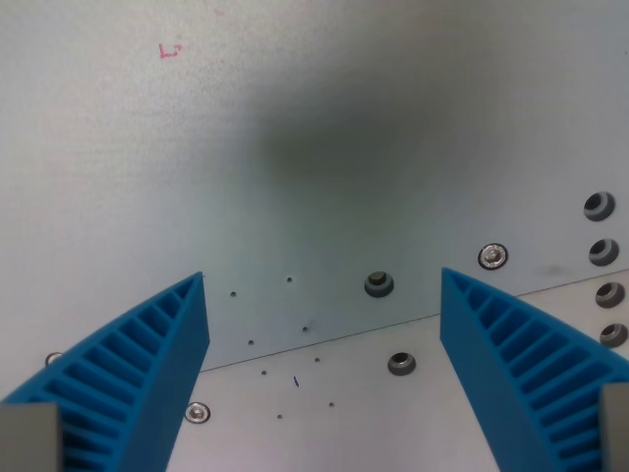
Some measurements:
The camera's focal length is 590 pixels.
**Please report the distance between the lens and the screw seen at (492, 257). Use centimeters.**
36.5 cm.

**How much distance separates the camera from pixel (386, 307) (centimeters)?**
37.8 cm.

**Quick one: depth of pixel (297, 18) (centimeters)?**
30.5 cm.

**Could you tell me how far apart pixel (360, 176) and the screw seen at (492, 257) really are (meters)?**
0.098 m.

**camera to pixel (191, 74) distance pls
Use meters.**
0.315 m.

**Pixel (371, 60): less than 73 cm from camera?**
Yes.

